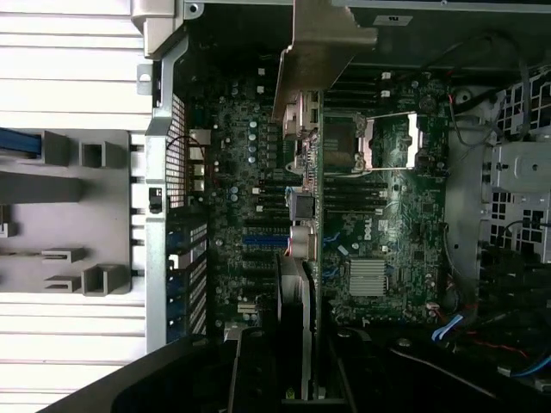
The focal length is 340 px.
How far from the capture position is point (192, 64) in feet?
1.021

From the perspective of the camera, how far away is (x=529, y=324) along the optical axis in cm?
33.8

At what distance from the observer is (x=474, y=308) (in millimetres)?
411

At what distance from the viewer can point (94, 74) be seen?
418 millimetres

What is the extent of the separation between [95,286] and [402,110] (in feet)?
1.385

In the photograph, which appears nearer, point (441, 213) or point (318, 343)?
point (318, 343)

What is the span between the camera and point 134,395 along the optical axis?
0.079 metres

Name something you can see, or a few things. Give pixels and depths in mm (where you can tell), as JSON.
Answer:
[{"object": "gpu", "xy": [303, 258]}, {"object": "motherboard", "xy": [387, 224], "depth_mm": 410}]

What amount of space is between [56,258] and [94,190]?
0.093 m

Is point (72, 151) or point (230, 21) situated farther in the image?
point (72, 151)

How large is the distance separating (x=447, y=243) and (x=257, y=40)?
0.327 meters

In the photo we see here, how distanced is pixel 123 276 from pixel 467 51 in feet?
1.527

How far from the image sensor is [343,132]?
0.402 metres

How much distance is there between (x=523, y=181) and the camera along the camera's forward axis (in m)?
0.328

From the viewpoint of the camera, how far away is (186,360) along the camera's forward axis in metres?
0.091

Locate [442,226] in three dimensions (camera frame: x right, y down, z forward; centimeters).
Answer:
(20.1, 1.9, 40.2)

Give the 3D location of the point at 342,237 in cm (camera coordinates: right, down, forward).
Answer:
(8.2, 3.3, 41.1)

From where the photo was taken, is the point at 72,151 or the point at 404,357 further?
the point at 72,151
